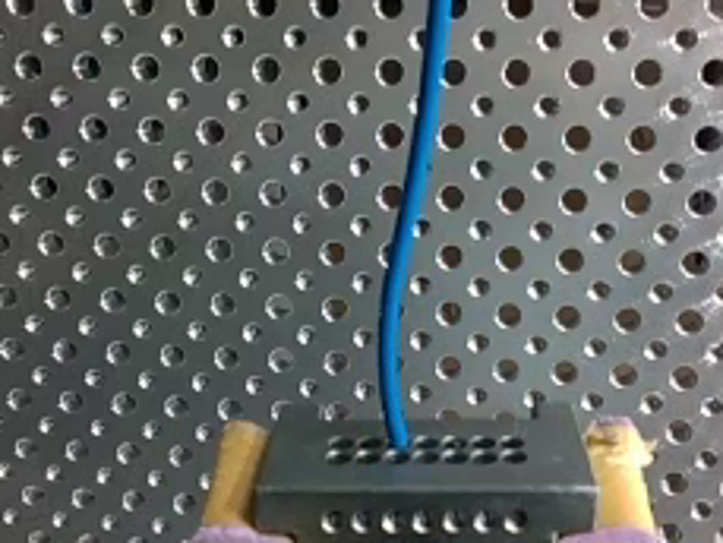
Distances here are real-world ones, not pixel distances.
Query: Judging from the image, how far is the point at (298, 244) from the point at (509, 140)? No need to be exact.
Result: 3 in.
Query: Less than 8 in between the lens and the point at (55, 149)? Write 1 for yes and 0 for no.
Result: 0
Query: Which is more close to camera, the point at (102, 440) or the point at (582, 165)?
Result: The point at (582, 165).
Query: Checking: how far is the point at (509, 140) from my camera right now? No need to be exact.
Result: 12 in.
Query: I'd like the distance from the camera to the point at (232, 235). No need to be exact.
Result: 13 in.
